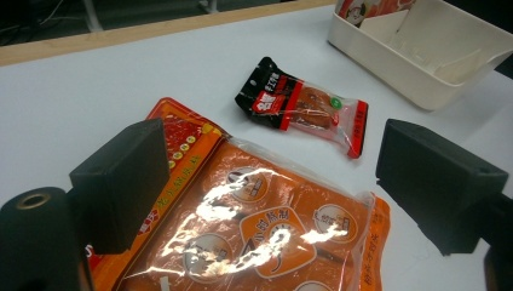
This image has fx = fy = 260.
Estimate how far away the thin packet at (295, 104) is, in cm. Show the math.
Physical size ≈ 15.2 cm
Edges: (245, 81), (363, 136)
Size in the image = √((363 − 245)² + (136 − 81)²) = 130 px
Distance from the camera = focal length × physical size ÷ size in the image = 260 × 15.2 ÷ 130 = 30.4 cm
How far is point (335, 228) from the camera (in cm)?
21.2
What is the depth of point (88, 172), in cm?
6.2
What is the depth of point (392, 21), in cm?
44.4
